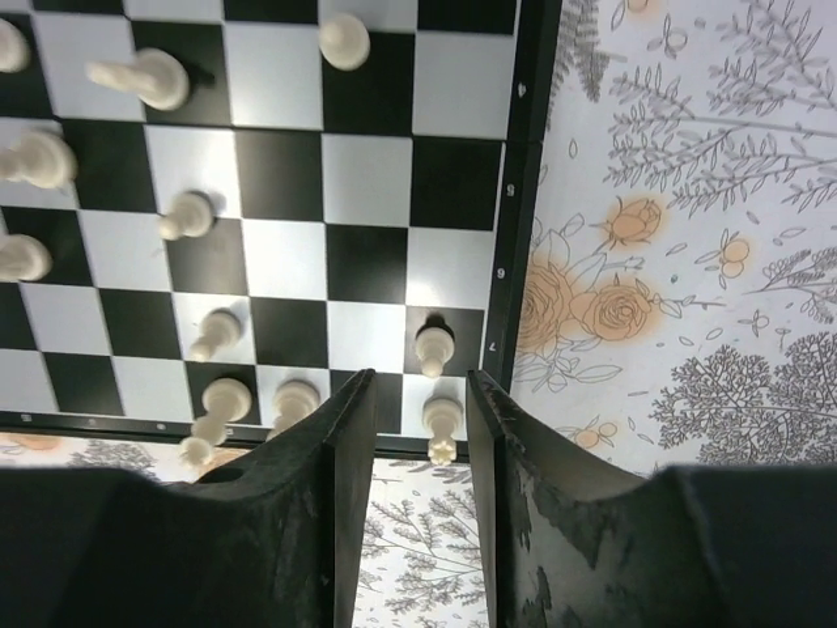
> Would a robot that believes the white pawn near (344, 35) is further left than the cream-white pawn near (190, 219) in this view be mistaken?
Yes.
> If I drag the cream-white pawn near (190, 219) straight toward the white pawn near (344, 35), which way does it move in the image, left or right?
Right.
